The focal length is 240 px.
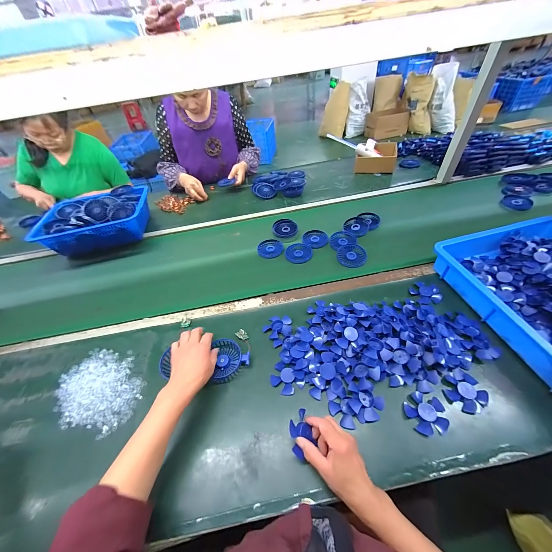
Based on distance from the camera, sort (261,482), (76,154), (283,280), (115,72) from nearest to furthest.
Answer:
(115,72) < (261,482) < (283,280) < (76,154)

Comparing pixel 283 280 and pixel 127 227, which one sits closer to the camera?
pixel 283 280

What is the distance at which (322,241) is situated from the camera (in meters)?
0.81

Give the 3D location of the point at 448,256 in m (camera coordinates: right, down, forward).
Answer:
(0.448, -0.052, 0.621)

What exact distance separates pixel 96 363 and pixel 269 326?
1.357 ft

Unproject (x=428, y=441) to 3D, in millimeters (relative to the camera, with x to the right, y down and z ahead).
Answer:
(272, 295, 425)

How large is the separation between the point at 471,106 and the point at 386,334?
88.7cm

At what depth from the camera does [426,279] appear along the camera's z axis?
0.66m

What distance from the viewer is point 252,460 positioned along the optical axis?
1.379ft

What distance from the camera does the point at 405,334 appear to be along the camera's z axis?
0.52 metres

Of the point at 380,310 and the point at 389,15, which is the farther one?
the point at 380,310

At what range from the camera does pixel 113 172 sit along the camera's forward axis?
1.25 metres

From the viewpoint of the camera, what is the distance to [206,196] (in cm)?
110.0

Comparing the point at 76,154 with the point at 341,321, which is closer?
the point at 341,321

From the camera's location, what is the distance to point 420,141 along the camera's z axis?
1.25m

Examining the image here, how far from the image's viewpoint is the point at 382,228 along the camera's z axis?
0.86m

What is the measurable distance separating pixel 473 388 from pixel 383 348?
0.571 ft

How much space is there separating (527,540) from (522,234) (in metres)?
0.87

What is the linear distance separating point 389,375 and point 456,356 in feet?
0.50

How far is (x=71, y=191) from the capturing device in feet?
3.85

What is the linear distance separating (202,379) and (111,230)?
0.69 metres

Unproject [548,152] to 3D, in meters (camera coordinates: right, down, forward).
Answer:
(1.233, -0.557, 1.077)

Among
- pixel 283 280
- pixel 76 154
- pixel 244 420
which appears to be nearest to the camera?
pixel 244 420
